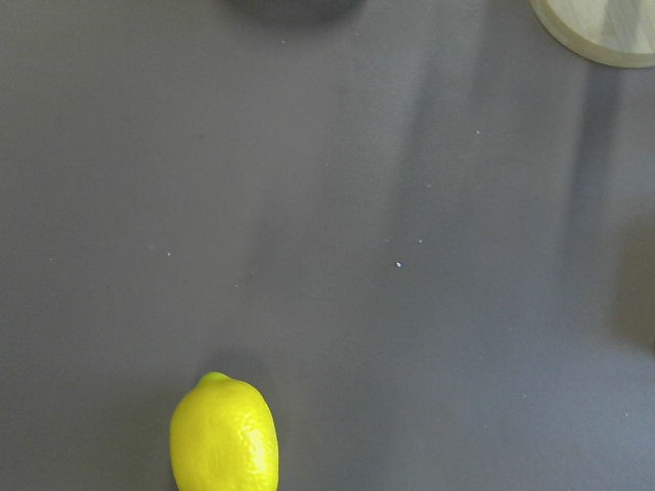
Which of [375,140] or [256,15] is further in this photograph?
[256,15]

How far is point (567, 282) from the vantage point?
0.33 meters

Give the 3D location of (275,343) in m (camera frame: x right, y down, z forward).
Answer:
(-0.036, 0.070, 0.332)

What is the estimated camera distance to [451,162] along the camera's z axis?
1.165ft

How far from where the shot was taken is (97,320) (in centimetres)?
34.0

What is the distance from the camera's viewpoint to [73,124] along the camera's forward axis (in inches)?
14.72

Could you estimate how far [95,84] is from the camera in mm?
381

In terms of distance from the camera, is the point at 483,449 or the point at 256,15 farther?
the point at 256,15

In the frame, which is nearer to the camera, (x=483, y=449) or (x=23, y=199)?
(x=483, y=449)

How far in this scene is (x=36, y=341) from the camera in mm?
338

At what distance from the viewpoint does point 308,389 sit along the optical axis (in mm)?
324

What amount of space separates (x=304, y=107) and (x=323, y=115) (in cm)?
1.7

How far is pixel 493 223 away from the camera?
34.4cm

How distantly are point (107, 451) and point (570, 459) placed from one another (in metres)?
0.31

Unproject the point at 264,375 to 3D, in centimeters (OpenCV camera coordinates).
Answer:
(-4.4, 9.2, 32.7)

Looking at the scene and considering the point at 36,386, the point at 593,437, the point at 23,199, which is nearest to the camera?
the point at 593,437

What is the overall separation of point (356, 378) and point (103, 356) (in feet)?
0.59

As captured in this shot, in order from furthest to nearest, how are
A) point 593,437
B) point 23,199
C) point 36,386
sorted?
point 23,199 → point 36,386 → point 593,437

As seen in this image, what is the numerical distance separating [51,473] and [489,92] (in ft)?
1.37

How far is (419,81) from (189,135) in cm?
18.4

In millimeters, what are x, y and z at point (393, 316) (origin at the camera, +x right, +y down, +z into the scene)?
(46, 51, 332)

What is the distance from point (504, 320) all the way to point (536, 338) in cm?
2.4

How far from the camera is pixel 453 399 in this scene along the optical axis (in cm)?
31.9
